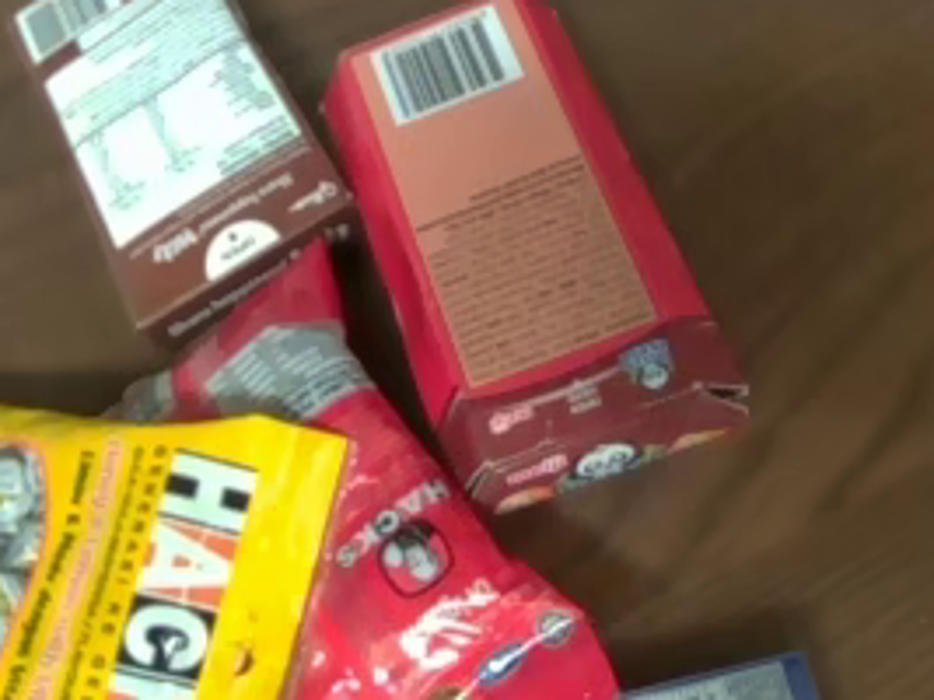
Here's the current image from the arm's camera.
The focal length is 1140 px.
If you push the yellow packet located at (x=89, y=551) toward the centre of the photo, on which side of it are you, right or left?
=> Left
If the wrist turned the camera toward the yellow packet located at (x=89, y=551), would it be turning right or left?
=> Left
